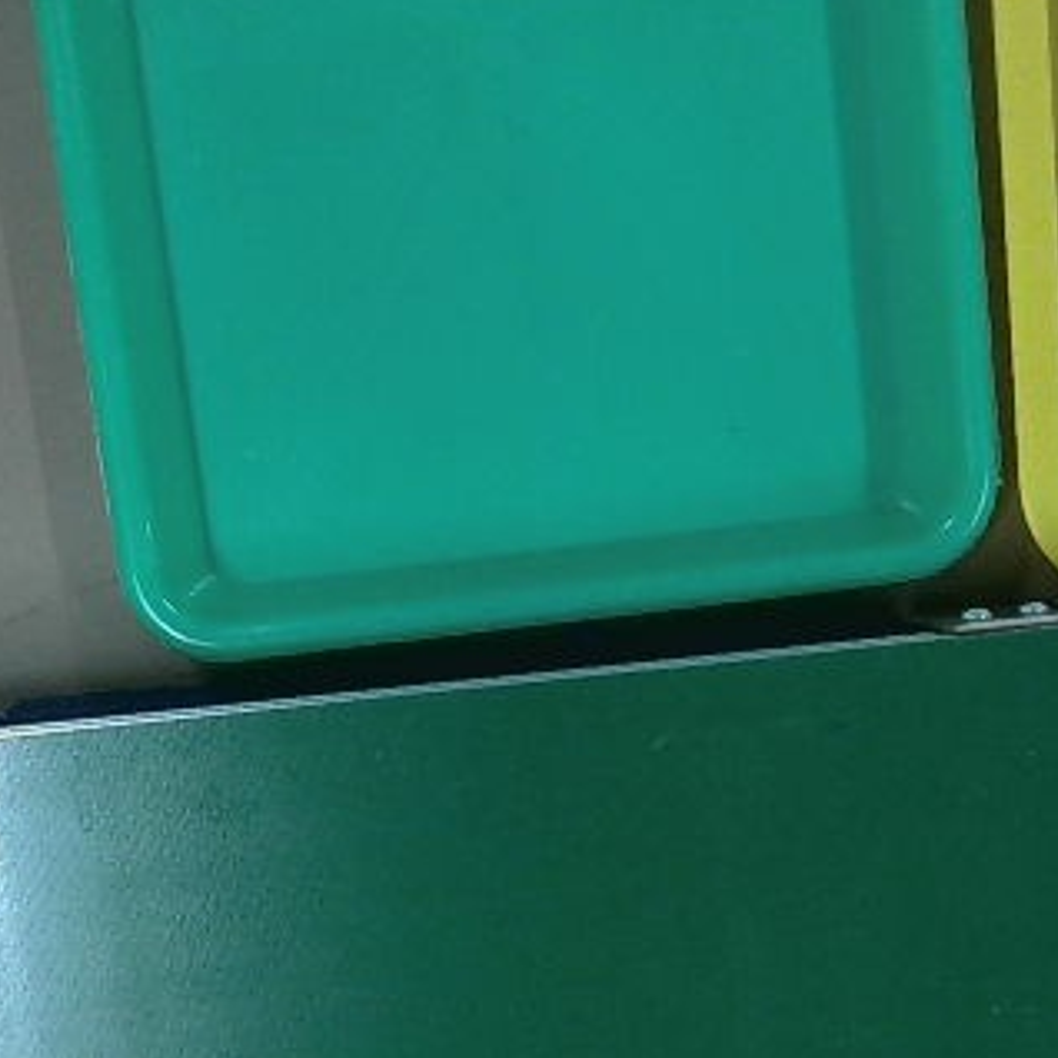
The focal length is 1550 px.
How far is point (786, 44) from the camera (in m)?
0.44
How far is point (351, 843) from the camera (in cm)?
41.1
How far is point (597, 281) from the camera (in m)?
0.45
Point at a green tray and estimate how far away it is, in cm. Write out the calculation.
Pixel: (533, 287)
Edges: (81, 312), (980, 237)
Apparent size = √((980 − 81)² + (312 − 237)²) = 902 px
Actual size ≈ 25.1 cm
Depth = focal length × actual size ÷ apparent size = 1550 × 25.1 ÷ 902 = 43.1 cm
